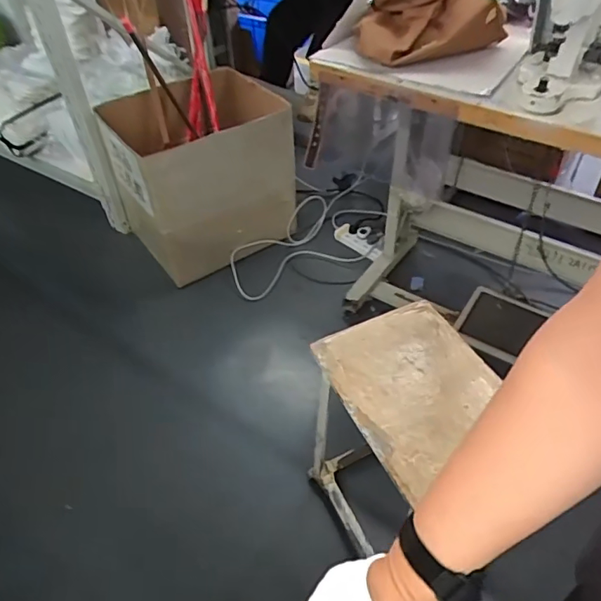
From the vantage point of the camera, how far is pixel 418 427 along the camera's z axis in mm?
793

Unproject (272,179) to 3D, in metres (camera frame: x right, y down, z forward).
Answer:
(-0.088, -0.383, 1.614)

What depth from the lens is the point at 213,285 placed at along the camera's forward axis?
5.417 ft

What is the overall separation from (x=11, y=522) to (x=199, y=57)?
1.328 meters

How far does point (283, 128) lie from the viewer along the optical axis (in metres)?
1.531

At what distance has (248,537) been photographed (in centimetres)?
118.9

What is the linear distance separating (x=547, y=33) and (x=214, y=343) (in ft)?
3.621

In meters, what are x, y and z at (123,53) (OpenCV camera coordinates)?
(-0.601, -0.840, 1.736)

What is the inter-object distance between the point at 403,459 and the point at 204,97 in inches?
52.86

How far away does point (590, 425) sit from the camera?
29.7 cm

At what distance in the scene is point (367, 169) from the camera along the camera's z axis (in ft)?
7.268

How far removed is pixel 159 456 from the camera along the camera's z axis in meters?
1.291

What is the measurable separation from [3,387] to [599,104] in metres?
1.457

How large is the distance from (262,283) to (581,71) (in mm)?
1027

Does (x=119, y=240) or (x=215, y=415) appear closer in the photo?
(x=215, y=415)

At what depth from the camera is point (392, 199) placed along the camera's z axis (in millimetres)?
1452

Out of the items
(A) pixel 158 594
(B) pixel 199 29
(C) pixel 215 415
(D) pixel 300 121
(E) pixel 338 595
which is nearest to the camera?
(E) pixel 338 595

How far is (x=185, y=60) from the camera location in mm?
1769

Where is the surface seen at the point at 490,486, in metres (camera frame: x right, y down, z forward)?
(0.124, 0.121, 0.332)

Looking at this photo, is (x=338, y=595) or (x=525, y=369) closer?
(x=525, y=369)

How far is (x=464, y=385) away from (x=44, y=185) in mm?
2230

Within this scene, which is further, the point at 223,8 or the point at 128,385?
the point at 223,8

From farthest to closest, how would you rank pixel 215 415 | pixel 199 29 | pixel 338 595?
pixel 199 29 → pixel 215 415 → pixel 338 595
